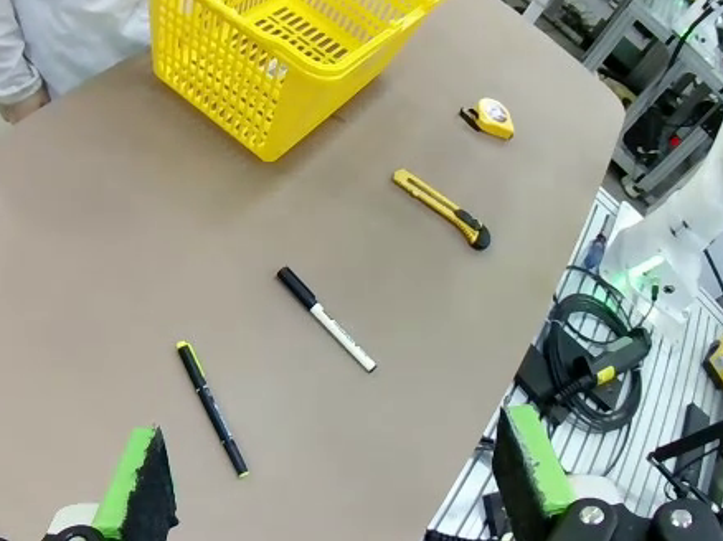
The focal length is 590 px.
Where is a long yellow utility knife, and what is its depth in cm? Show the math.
Position in the image: (411, 183)
Endpoints: (399, 170), (488, 244)
Span in the image = sqrt((488 - 399)^2 + (244 - 170)^2) = 116 px
Actual span: about 14.4 cm
Depth = focal length * actual span / span in the image = 590 * 14.4 / 116 = 73.2 cm
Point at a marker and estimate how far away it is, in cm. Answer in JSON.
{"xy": [291, 281], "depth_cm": 60.3}
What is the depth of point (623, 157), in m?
2.373
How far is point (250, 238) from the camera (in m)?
0.624
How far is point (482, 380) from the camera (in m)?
0.629
